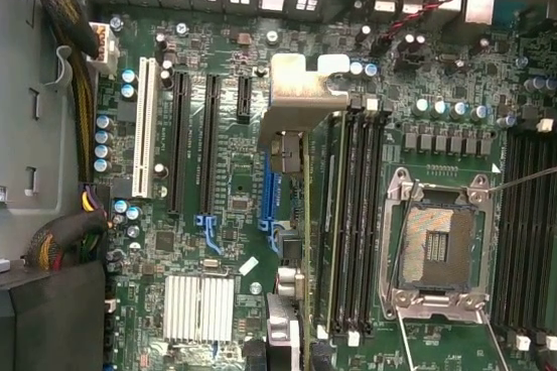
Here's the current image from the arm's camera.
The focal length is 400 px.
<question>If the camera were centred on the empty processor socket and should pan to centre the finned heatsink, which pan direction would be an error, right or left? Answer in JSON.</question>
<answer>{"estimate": "right"}</answer>
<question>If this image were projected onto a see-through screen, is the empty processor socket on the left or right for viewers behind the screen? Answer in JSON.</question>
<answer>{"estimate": "left"}</answer>
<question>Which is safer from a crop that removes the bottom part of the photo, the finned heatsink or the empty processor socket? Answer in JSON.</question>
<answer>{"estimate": "the empty processor socket"}</answer>
